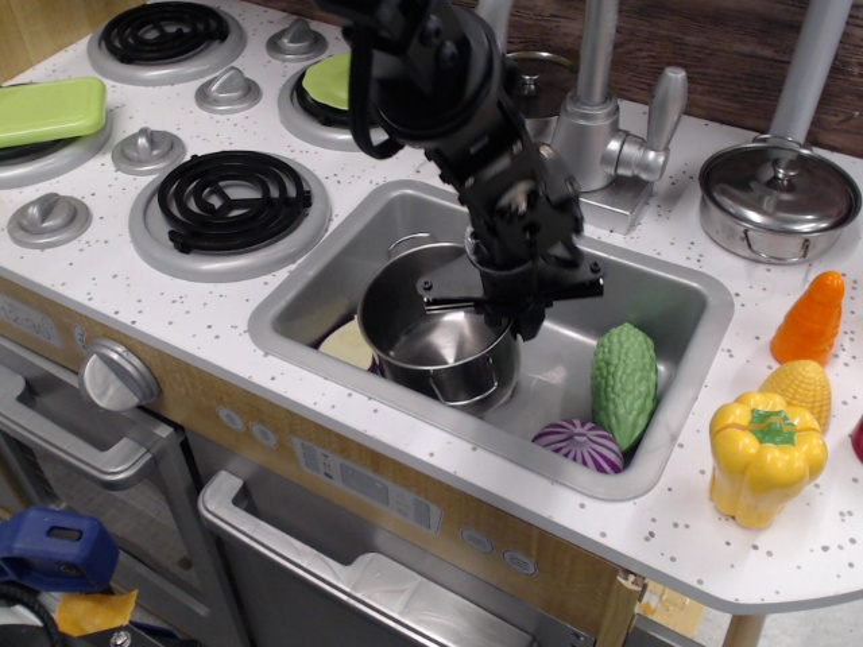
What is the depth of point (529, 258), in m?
0.392
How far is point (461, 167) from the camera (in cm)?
31.7
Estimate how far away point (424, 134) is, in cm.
28.0
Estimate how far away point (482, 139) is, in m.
0.307
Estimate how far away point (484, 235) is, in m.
0.398
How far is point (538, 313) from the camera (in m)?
0.473
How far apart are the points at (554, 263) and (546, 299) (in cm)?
2.2
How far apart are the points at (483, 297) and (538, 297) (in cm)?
3.1
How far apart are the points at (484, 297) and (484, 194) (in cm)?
14.0
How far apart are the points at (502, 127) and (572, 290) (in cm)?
17.8
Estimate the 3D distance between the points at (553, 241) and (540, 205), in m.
0.043
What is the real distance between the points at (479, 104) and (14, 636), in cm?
22.9
